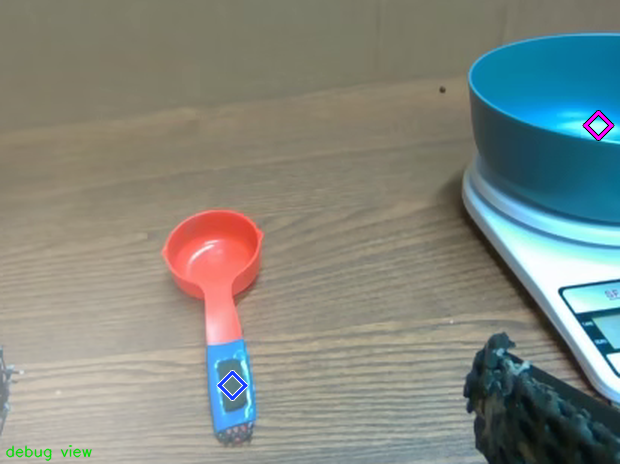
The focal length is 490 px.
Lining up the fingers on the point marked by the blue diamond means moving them 0.006 m to the left and 0.121 m down.
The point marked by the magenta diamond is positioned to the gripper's right.
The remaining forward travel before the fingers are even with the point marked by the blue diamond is 0.110 m.
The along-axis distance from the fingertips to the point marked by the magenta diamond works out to 0.274 m.
